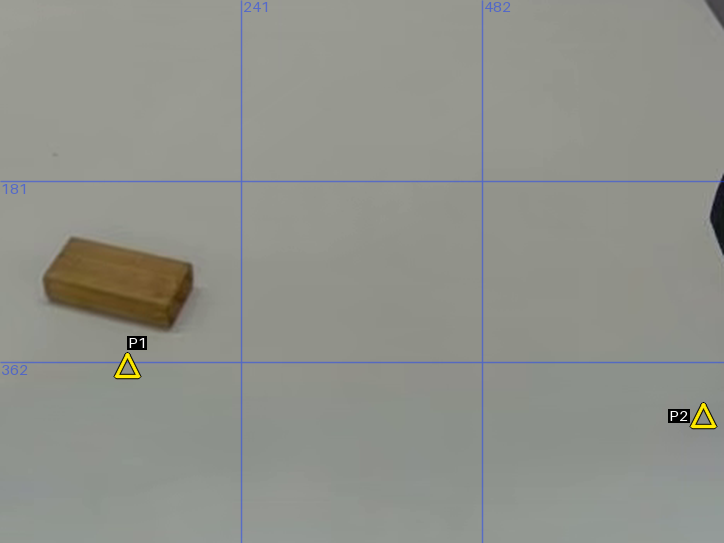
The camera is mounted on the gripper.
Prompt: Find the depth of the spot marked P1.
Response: Roughly 37.8 cm

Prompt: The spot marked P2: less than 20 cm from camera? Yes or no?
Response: No

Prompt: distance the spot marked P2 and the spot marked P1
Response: Roughly 21.4 cm

